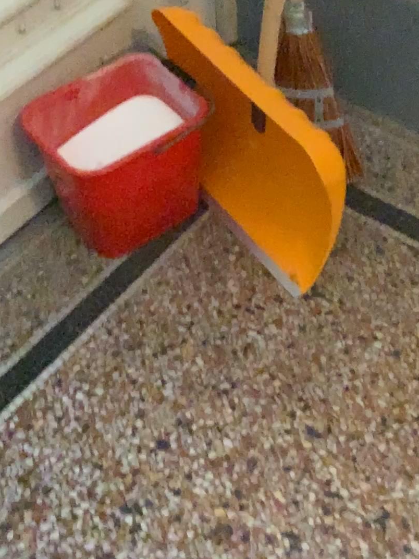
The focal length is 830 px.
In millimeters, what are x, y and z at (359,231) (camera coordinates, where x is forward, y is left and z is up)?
(1662, -304, 97)

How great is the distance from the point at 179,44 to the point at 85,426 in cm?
76

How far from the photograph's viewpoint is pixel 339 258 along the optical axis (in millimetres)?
1622

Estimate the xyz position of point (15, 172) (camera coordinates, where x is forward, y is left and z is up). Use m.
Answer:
(1.63, 0.37, 0.21)

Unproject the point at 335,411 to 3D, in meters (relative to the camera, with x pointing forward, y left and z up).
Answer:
(1.41, -0.22, -0.23)

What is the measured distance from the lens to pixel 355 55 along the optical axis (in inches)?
70.2

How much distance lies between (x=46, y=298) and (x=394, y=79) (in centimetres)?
86

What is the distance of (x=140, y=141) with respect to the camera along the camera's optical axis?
1.59 metres

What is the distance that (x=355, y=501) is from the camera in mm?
1305

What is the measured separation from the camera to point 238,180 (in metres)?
1.69

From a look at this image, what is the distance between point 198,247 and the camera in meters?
1.65

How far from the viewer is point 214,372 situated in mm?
1471

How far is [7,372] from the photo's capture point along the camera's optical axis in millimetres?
1501

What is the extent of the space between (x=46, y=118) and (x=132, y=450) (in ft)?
2.03

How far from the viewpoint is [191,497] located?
4.36 ft
